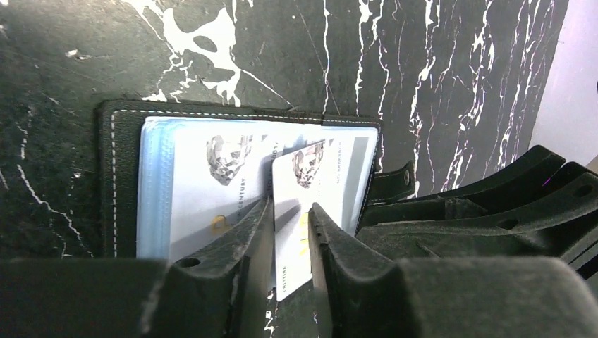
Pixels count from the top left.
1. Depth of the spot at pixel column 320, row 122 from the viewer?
6.5 in
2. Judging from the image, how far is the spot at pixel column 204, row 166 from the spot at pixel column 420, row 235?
4.9 in
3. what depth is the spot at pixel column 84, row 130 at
3.9 in
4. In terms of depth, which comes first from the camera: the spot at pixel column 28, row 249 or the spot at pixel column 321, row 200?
The spot at pixel column 28, row 249
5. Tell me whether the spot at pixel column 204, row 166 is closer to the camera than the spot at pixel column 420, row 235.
Yep
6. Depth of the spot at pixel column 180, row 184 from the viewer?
4.4 in
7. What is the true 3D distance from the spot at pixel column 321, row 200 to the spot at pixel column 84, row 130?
4.4 in
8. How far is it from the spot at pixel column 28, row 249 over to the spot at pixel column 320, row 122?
5.2 in
